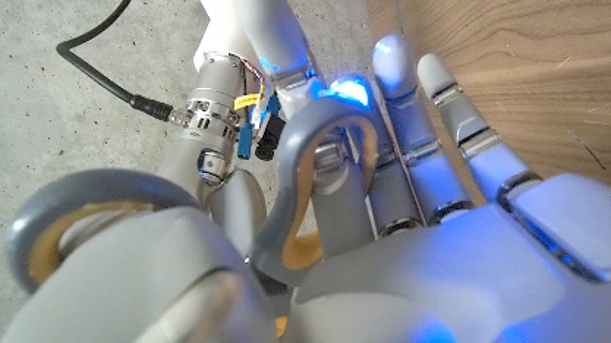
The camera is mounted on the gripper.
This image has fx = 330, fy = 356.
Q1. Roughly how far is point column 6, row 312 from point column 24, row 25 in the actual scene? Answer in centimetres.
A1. roughly 57.5 cm

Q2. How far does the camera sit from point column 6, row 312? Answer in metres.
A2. Its depth is about 0.859 m.

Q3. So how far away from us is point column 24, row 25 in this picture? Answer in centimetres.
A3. Point column 24, row 25 sits about 74.9 cm away.

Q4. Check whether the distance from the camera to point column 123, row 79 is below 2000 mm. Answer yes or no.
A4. yes

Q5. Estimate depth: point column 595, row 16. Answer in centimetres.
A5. Roughly 17.5 cm.

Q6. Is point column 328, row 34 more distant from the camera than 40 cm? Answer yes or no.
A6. yes

